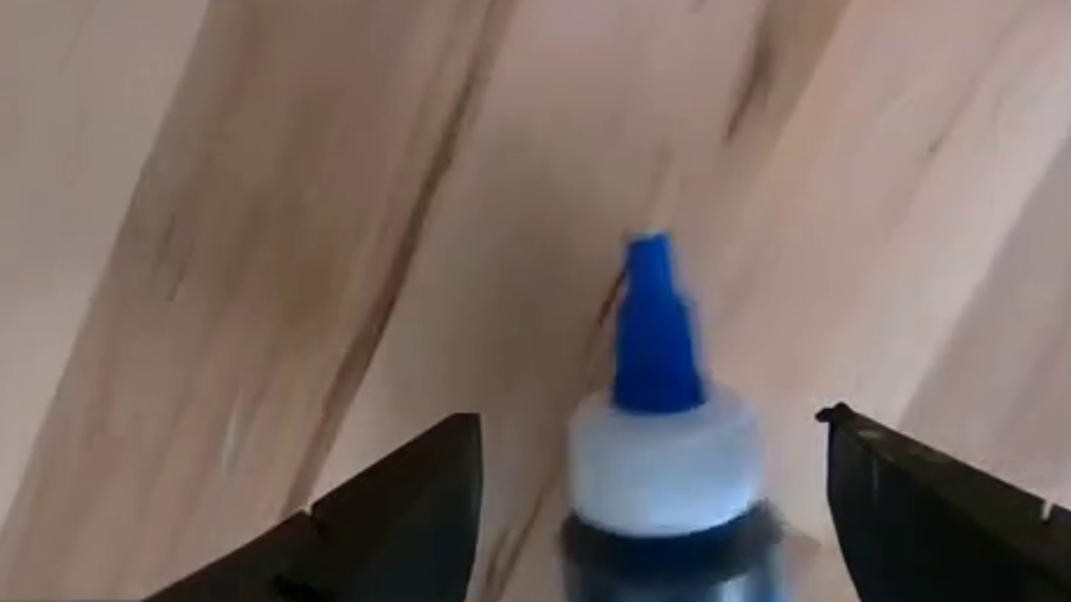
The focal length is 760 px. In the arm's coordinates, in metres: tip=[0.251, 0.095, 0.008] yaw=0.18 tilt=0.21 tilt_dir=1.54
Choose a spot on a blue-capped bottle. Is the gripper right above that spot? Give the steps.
Blue-capped bottle: pixel (675, 577)
Where the gripper would land: (664, 440)
Gap right in the picture: about 0.000 m
Gap up in the picture: about -0.016 m
Picture right, in the arm's axes = (cos(yaw), sin(yaw)) = (cos(0.18), sin(0.18)) = (0.984, 0.179)
Picture up, in the arm's axes = (-sin(yaw), cos(yaw)) = (-0.179, 0.984)
Move = gap right * picture right + gap up * picture up = 0.000 * (0.984, 0.179) + (-0.016) * (-0.179, 0.984) = (0.003, -0.016) m
New position = tip + move = (0.251, 0.095) + (0.003, -0.016) = (0.254, 0.079) m
Distance to move = sqrt(0.003^2 + (-0.016)^2) = 0.016 m
Lined up (within 0.02 m)? 0.016 < 0.02, so yes
